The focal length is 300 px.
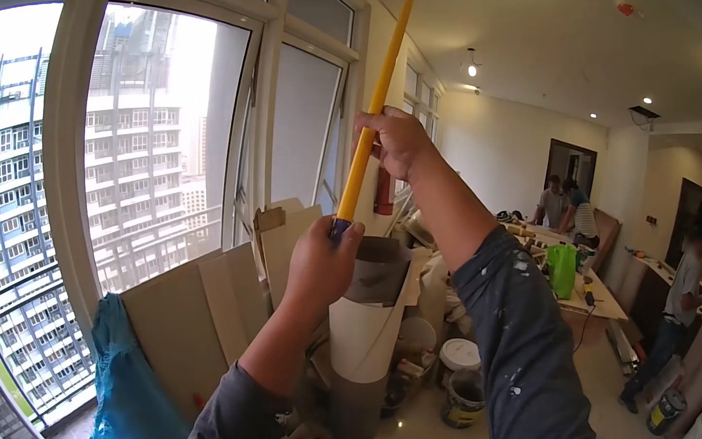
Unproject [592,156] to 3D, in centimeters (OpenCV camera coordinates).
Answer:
(424.0, -124.9, 386.7)

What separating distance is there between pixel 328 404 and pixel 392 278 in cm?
90.4

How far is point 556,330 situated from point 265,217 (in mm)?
1153

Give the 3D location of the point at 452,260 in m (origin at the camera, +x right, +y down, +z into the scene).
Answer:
(0.117, 0.045, 0.324)

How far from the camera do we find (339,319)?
1122mm

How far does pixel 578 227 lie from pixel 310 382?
3.348 metres

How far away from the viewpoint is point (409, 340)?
1.882 meters

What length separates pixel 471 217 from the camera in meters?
0.306

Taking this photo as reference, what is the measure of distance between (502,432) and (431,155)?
12.14 inches

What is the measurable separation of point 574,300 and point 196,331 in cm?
200.5

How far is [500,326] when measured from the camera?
0.861ft

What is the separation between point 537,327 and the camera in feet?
0.753

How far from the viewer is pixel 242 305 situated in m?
1.068

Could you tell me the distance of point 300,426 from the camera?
121.9 centimetres

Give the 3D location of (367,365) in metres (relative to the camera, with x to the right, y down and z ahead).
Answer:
(0.068, 0.605, 1.129)

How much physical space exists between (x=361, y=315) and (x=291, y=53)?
4.692 feet

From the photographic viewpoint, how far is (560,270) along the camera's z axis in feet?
4.748

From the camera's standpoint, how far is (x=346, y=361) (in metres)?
1.146
